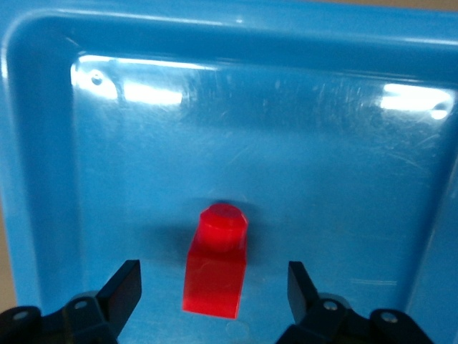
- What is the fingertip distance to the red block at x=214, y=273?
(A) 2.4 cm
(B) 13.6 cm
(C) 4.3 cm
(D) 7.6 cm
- (A)
